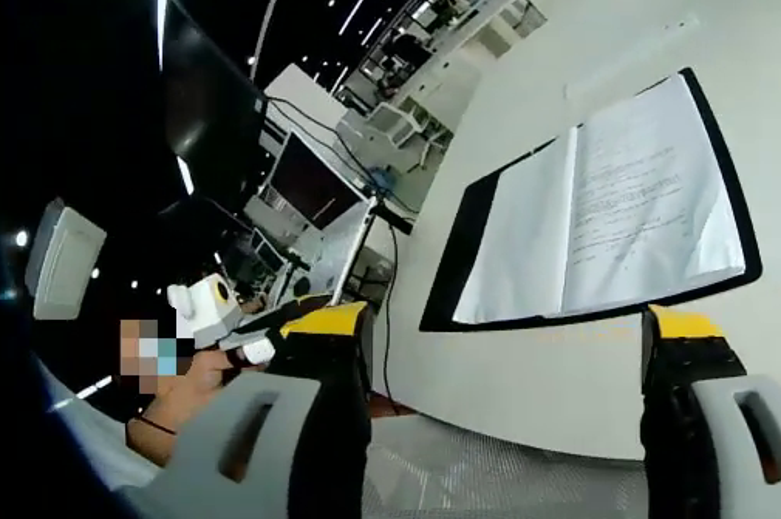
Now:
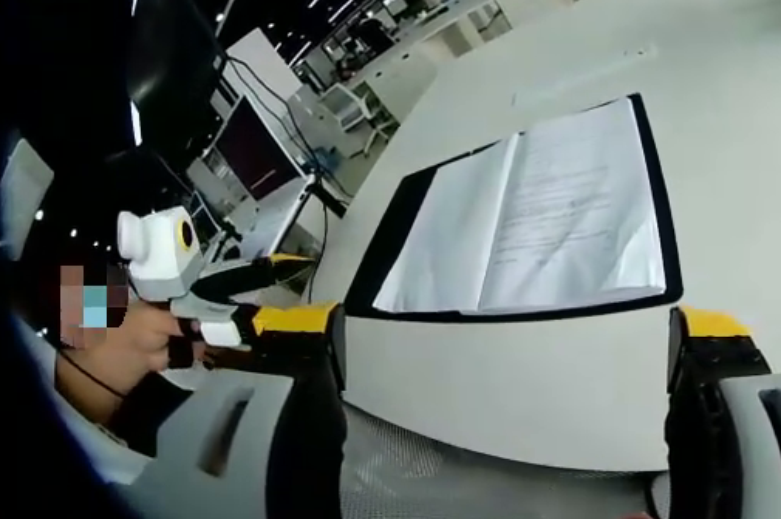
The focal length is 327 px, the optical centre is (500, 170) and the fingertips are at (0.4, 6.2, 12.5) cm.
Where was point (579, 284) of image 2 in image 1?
[660, 274]
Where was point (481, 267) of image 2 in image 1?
[560, 269]
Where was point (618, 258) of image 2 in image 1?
[697, 243]
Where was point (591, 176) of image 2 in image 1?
[657, 161]
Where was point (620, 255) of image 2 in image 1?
[699, 239]
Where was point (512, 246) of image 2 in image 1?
[589, 243]
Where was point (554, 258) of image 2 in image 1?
[632, 251]
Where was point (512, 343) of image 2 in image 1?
[599, 341]
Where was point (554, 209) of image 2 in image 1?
[625, 200]
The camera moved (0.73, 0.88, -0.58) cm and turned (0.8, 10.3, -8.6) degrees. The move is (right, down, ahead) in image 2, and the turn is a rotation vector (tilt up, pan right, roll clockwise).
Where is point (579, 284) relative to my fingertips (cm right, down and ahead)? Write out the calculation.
In image 1: (660, 274)
Lens distortion: too large to triangulate
Depth by eye ≈ 27.3 cm
Right of the camera ≈ 7.0 cm
Down from the camera ≈ 10.2 cm
Offset = (right, down, depth) - fingertips = (7.0, 10.2, 27.3) - (0.4, 6.2, 12.5) = (6.6, 4.0, 14.8) cm
Would closing now pinch that exact spot? no
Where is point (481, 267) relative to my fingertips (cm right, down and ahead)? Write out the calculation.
In image 1: (560, 269)
Lens distortion: small
Without the rotation = (560, 269) rotated by (-0.8, -10.3, 8.6) degrees = (485, 276)
Shift in y = 276 - 267 = 9 px, too small to triangulate
Depth by eye ≈ 35.5 cm
Right of the camera ≈ -2.1 cm
Down from the camera ≈ 10.9 cm
Offset = (right, down, depth) - fingertips = (-2.1, 10.9, 35.5) - (0.4, 6.2, 12.5) = (-2.5, 4.7, 23.0) cm
Would closing now pinch that exact spot? no
